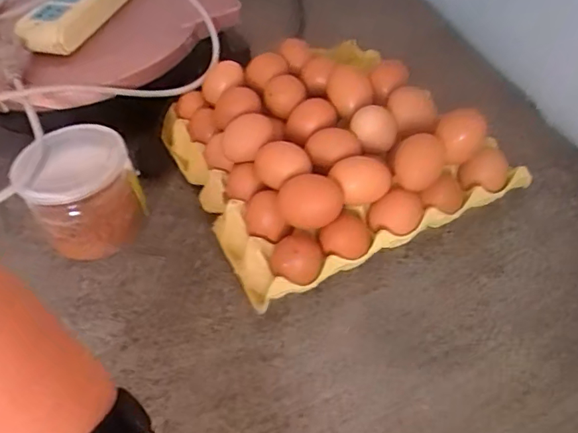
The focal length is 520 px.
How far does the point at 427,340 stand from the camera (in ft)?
1.342

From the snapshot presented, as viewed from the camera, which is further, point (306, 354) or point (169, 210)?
point (169, 210)

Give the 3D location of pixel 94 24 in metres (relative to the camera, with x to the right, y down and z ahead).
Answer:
(-0.201, -0.199, 0.536)

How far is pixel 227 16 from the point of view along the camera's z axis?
62.7 cm

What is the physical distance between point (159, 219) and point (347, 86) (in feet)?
0.774

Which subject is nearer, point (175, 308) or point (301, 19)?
point (175, 308)

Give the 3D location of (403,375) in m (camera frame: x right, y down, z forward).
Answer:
(0.086, 0.120, 0.392)

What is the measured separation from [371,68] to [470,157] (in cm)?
14.0

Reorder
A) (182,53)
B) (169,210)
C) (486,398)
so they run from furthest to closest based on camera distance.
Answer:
(182,53)
(169,210)
(486,398)

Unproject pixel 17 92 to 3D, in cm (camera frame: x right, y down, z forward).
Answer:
(-26.6, -12.2, 50.9)

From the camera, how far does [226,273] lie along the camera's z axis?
0.470 metres

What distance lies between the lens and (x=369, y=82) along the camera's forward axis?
0.511 meters

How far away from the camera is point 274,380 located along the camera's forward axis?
0.397 m

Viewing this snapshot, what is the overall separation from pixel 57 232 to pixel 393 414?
0.328m

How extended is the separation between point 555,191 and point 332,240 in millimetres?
241

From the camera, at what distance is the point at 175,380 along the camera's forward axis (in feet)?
1.335

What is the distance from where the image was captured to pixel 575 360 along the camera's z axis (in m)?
0.388

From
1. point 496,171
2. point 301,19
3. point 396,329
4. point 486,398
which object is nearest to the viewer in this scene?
point 486,398

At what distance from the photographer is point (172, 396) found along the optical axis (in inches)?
15.71

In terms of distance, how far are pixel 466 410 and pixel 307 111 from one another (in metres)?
0.287

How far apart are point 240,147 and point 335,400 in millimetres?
237

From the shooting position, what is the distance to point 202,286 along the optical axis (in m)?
0.466

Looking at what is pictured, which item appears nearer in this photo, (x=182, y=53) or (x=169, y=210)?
(x=169, y=210)
